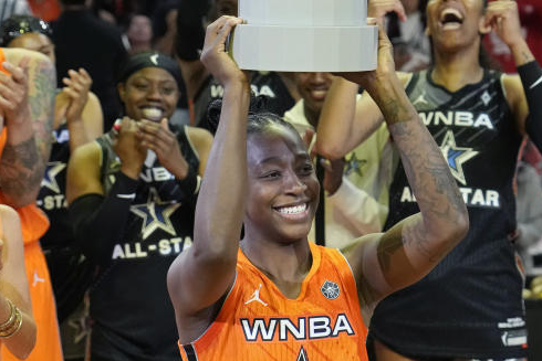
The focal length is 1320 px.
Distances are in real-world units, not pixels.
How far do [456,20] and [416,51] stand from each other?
14.3 feet

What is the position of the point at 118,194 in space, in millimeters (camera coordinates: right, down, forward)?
(-440, 41, 3871)

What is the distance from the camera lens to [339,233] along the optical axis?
4290 mm

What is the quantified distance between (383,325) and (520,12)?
382 cm

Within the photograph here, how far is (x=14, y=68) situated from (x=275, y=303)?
4.33 ft

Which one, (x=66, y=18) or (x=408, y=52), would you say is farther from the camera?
(x=408, y=52)

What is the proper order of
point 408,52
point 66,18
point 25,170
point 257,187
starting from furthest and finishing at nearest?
point 408,52
point 66,18
point 25,170
point 257,187

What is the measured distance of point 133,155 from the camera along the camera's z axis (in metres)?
3.87

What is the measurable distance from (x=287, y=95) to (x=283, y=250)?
1839 mm

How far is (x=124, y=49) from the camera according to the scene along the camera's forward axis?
5867 millimetres

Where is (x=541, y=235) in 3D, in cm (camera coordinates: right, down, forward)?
(139, 29, 678)

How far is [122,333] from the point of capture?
398cm

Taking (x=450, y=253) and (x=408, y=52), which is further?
(x=408, y=52)

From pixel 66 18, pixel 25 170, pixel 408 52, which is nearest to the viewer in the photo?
pixel 25 170

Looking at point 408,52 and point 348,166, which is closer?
point 348,166

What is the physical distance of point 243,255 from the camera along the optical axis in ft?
8.92

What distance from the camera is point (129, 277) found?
4.02m

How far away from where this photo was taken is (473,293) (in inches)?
152

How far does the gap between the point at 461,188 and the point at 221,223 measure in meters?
1.60

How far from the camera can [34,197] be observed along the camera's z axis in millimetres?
3890

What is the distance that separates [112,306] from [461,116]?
119 centimetres

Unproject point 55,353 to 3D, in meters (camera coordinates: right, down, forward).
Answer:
(-0.63, 0.51, 3.92)

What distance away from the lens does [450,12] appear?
13.0 ft
